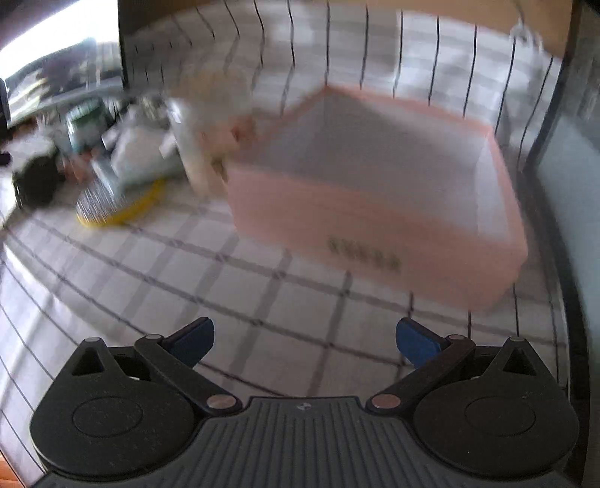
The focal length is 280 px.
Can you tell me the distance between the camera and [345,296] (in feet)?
0.592

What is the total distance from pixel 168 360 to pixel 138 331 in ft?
0.390

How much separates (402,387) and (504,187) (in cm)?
18.4

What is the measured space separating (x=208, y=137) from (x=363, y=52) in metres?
0.222

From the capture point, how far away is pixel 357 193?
0.140 meters

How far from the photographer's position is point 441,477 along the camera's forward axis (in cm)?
3.3

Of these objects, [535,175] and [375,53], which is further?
[375,53]

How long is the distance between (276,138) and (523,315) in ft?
0.789

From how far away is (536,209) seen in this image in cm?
22.0

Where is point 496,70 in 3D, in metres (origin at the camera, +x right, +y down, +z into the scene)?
(0.210, -0.204, 0.202)

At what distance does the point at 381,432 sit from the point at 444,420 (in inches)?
0.56

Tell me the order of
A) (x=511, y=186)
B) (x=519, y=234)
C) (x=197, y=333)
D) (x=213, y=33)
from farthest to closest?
1. (x=213, y=33)
2. (x=511, y=186)
3. (x=519, y=234)
4. (x=197, y=333)

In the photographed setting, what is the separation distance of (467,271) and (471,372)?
0.083 m

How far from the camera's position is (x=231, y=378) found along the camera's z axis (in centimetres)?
14.8

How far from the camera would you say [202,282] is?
0.616ft

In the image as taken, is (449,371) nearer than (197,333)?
Yes

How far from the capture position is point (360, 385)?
14.5cm

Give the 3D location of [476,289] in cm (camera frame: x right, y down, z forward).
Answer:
(10.6, 2.0, 15.1)

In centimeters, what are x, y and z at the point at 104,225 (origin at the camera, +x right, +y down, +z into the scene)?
(-19.8, -3.1, 22.5)

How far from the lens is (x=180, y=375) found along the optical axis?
2.54 inches

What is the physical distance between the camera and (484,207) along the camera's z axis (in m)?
0.207

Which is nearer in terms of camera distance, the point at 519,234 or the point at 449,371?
the point at 449,371

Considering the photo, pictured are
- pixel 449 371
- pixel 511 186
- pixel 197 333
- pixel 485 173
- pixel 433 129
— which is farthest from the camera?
pixel 433 129
